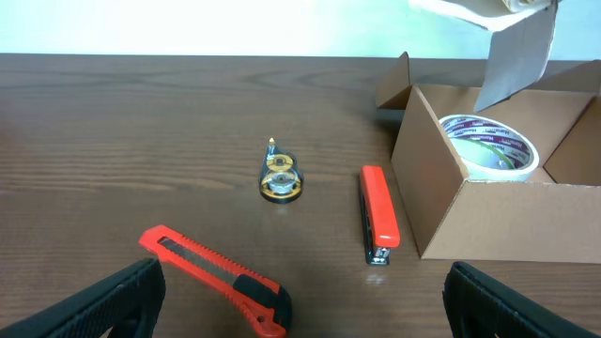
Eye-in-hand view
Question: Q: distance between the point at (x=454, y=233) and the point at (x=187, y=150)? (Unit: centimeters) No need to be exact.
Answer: about 29cm

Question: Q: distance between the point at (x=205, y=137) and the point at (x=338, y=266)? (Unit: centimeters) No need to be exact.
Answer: about 23cm

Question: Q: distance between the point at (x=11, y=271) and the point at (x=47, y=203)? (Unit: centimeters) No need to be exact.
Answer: about 7cm

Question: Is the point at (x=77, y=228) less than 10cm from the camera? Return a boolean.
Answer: false

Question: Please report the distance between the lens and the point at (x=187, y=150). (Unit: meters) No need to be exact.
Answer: about 0.36m

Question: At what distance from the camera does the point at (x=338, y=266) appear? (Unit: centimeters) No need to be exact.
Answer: about 26cm

